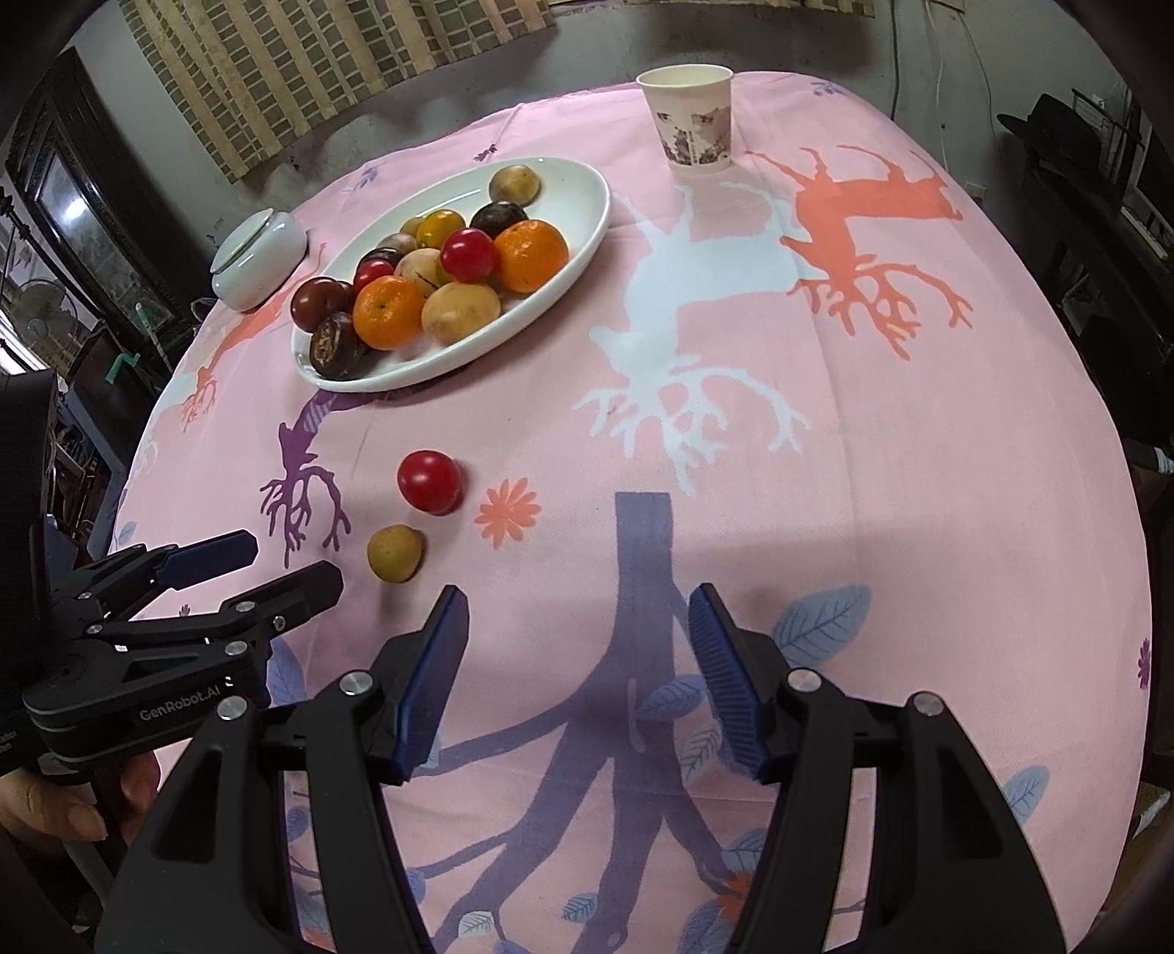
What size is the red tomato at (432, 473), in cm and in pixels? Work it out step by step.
Real span ≈ 2.9 cm
Edges: (420, 509), (440, 452)
Span in pixels = √((440 - 420)² + (509 - 452)²) = 60 px
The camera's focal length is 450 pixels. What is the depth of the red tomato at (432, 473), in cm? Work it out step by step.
Depth = focal length · real span / span in pixels = 450 · 2.9 / 60 = 21.8 cm
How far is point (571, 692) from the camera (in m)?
0.164
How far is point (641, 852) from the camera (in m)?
0.127
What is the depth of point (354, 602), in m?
0.208
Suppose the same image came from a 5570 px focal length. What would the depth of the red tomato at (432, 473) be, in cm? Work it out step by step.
Depth = focal length · real span / span in pixels = 5570 · 2.9 / 60 = 269.2 cm
